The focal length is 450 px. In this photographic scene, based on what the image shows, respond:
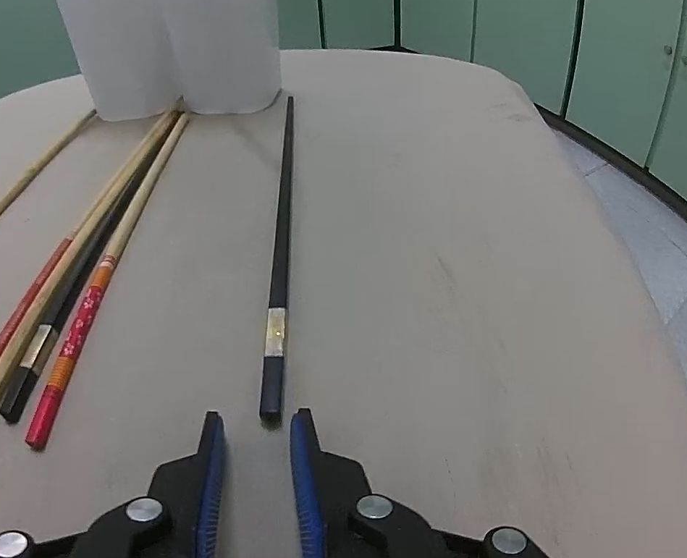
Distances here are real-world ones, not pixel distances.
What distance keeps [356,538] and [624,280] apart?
0.17 metres

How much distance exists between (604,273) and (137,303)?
19.6 centimetres

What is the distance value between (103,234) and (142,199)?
0.03m

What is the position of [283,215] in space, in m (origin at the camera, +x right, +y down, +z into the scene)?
(-0.026, -0.028, 0.191)

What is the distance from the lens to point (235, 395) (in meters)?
0.13

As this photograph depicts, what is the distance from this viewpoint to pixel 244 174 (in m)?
0.22

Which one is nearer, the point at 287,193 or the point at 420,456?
the point at 420,456

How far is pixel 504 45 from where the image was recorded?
1.49m

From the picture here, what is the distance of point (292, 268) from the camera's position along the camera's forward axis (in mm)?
171

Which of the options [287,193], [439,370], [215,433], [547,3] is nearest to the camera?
[215,433]

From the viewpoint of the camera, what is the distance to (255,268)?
171 millimetres

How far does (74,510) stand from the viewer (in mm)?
97

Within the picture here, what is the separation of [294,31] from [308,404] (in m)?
1.87

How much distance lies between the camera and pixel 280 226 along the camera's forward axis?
0.18m

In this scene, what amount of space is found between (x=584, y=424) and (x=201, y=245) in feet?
0.53

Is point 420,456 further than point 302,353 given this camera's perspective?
No

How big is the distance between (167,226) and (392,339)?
0.12 metres

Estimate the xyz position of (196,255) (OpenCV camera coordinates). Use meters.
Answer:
(-0.060, -0.010, 0.176)

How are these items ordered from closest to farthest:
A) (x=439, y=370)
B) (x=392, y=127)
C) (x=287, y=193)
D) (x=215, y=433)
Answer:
(x=215, y=433)
(x=439, y=370)
(x=287, y=193)
(x=392, y=127)

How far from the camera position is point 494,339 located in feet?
0.48

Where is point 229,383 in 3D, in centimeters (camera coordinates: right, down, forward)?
(-3.5, 3.3, 13.2)

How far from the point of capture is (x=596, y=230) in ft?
0.64

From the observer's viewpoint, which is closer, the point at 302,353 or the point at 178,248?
the point at 302,353
